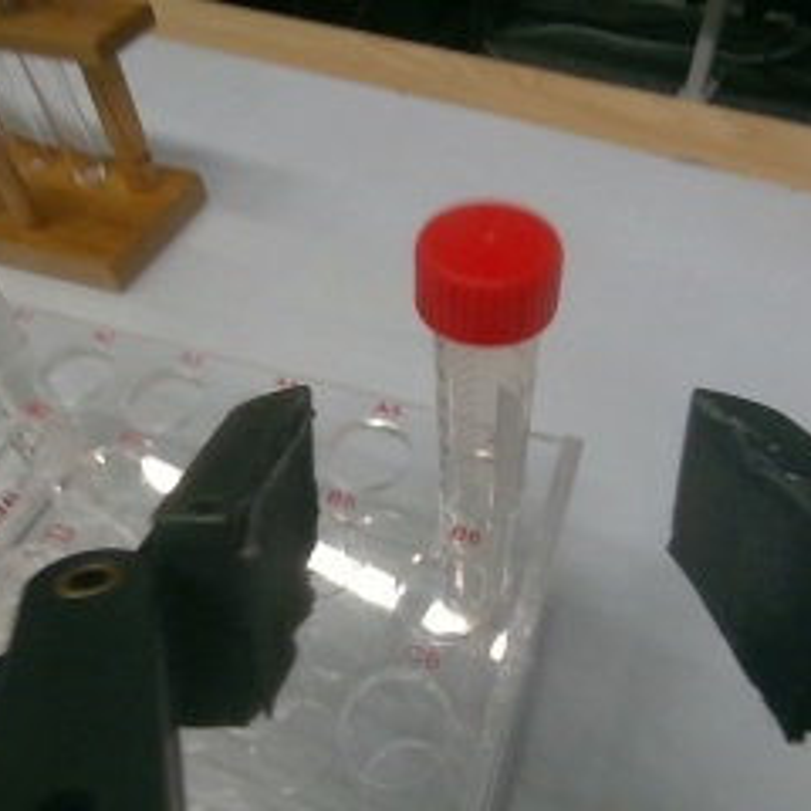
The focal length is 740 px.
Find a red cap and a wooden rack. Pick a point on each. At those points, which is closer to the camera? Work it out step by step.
Red cap: at (488, 244), depth: about 10.0 cm
Wooden rack: at (76, 228), depth: about 29.3 cm
Comparison: 10.0 < 29.3
Closer to the camera: red cap
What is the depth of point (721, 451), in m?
0.086
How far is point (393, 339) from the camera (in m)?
0.270
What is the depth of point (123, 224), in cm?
29.4
